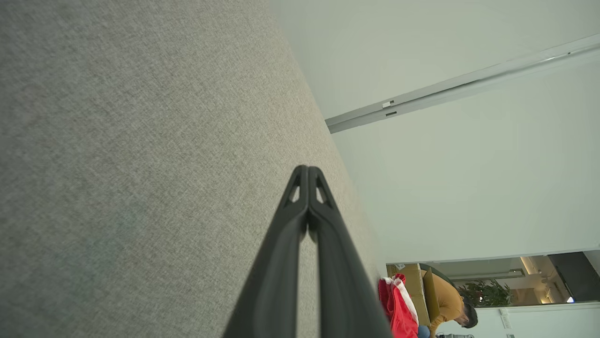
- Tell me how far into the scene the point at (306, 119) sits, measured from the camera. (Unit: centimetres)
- It's about 32.9 centimetres away.
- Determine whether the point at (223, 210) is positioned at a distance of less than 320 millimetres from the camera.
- Yes.
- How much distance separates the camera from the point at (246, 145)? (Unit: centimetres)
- The camera is 19.4 centimetres from the point at (246, 145).
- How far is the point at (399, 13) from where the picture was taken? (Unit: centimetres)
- Around 53.5 centimetres.
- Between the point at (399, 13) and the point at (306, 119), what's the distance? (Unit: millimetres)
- They're about 424 millimetres apart.
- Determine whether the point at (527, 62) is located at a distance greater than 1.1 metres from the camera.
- No.
